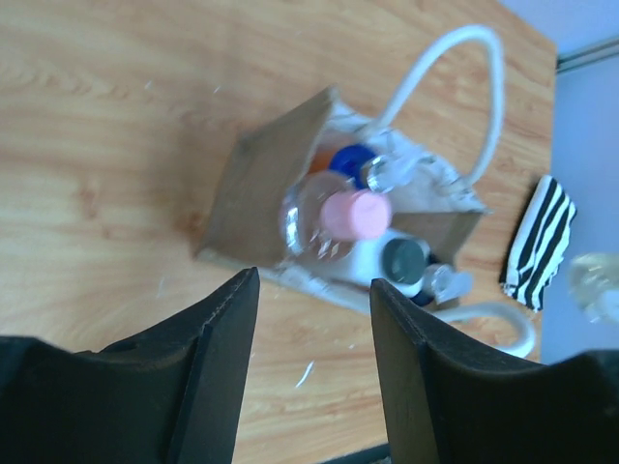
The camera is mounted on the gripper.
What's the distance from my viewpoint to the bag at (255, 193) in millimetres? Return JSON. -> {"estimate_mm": 300}
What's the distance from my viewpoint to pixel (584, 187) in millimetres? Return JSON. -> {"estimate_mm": 750}
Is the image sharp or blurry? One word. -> Blurry
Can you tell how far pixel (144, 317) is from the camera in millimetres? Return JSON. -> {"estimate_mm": 344}
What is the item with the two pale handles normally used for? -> It is normally used for carrying things.
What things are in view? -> A bag with pale handles holding several bottles, a black-and-white striped item, a wooden-looking surface and dark gripper fingers are in view.
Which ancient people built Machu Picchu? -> The Inca built Machu Picchu in the 15th century.
